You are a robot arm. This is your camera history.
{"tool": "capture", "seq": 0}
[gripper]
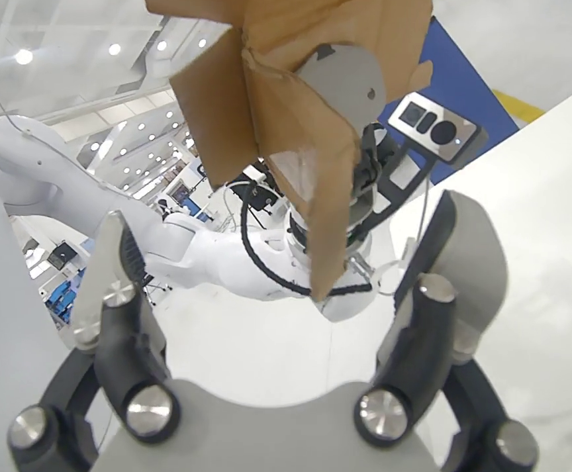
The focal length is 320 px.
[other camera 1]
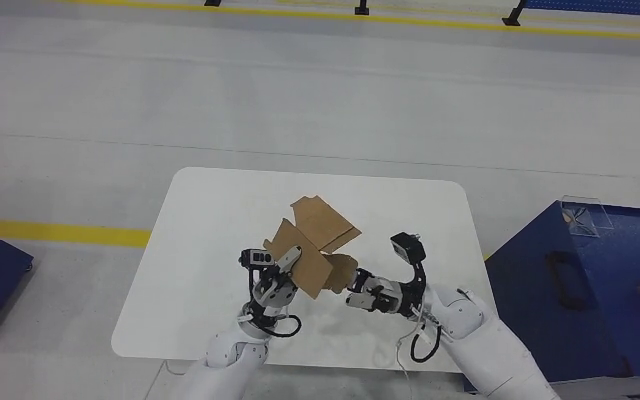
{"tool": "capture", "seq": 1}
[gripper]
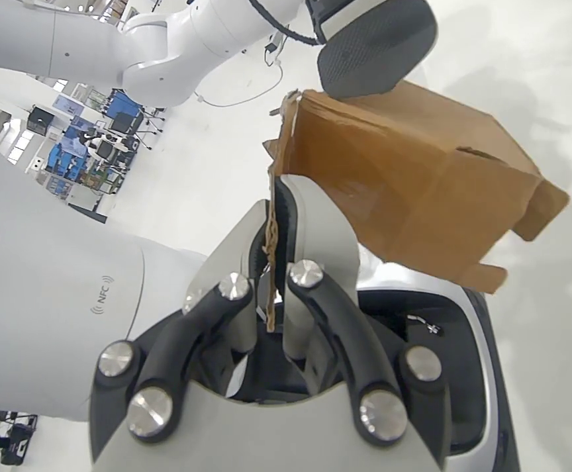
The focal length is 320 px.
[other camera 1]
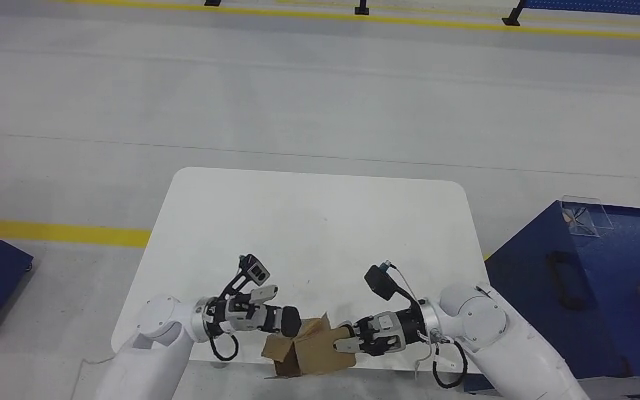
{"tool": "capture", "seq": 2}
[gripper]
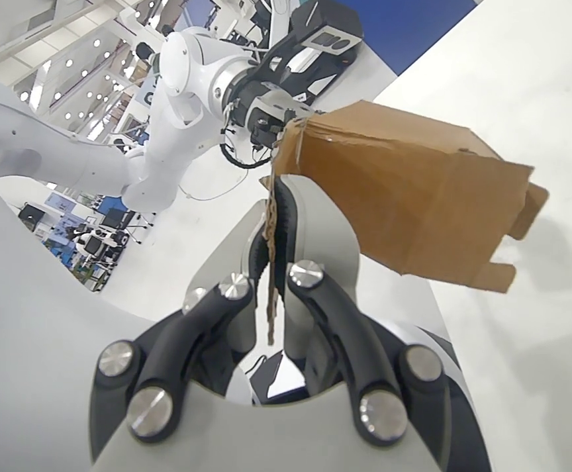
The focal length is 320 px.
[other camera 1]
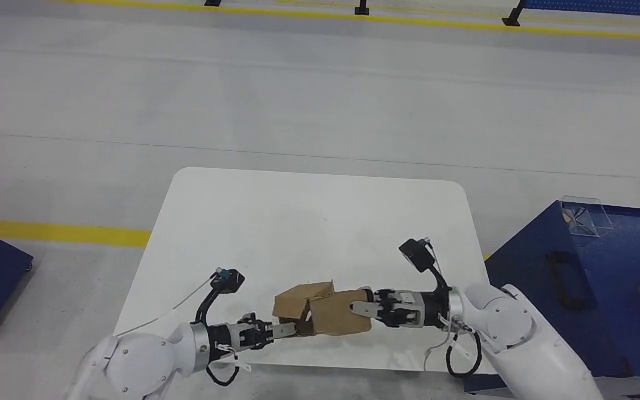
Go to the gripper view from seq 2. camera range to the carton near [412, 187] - 15.6 centimeters
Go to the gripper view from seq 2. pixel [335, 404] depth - 6.5 centimeters
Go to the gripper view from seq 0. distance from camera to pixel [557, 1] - 248.0 centimeters
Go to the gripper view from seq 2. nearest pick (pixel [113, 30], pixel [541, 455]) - Pixel [541, 455]
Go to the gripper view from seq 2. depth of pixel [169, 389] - 6.5 centimeters
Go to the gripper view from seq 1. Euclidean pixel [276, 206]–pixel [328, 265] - 3.1 centimeters
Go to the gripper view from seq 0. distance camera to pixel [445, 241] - 9.0 centimeters
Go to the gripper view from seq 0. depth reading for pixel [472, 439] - 7.5 centimeters
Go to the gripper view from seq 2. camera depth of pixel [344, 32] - 26.2 centimeters
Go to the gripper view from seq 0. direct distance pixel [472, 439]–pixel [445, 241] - 4.6 centimeters
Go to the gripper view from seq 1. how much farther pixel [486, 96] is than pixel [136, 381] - 27.1 centimeters
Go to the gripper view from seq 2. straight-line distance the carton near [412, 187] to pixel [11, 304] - 35.2 centimeters
